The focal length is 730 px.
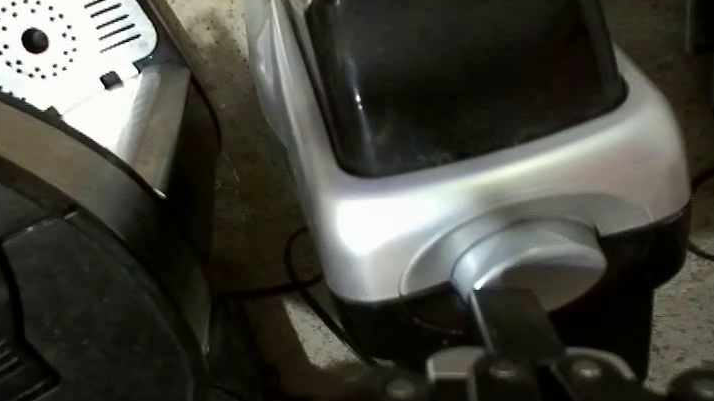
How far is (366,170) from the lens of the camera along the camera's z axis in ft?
0.66

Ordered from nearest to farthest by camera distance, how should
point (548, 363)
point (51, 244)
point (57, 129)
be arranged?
1. point (548, 363)
2. point (51, 244)
3. point (57, 129)

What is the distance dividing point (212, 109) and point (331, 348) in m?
0.26

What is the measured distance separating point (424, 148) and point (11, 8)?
0.43 meters

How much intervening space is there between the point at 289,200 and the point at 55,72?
207 millimetres

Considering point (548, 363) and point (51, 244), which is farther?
point (51, 244)

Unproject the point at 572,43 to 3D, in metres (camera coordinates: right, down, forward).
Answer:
(0.058, -0.042, 0.201)

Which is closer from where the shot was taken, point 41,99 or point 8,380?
point 8,380

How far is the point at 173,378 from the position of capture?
0.31 meters

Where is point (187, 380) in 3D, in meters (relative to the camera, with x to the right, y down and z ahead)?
(-0.074, 0.079, 0.316)

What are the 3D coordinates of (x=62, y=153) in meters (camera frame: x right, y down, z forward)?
(-0.122, -0.019, 0.307)

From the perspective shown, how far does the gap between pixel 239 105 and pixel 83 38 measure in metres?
0.12

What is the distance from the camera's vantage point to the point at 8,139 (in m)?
0.29

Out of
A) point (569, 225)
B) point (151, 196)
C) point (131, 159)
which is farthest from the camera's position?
point (131, 159)

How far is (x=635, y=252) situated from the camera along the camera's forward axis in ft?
0.67

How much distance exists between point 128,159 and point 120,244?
111 millimetres

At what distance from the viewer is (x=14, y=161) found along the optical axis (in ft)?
0.91

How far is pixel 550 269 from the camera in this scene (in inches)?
7.50

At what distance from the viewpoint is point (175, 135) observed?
439mm

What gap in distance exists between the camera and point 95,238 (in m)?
0.28

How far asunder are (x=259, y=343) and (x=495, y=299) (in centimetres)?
55.9

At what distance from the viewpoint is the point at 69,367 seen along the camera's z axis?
0.994 ft

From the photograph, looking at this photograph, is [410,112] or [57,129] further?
[57,129]
